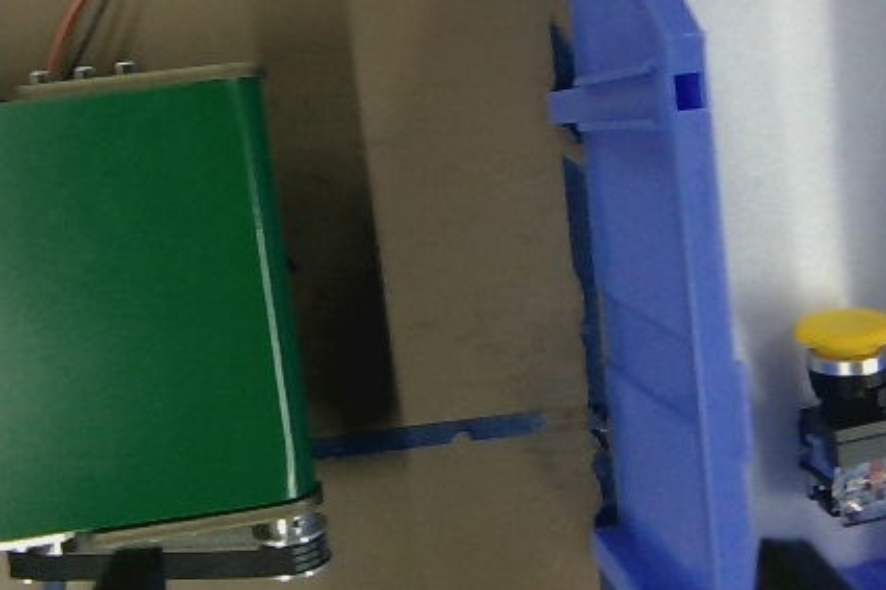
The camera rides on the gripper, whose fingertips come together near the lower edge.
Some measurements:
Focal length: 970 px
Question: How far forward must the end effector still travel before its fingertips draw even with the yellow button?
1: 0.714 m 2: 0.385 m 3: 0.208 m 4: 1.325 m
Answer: 3

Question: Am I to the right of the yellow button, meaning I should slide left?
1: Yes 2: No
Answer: 2

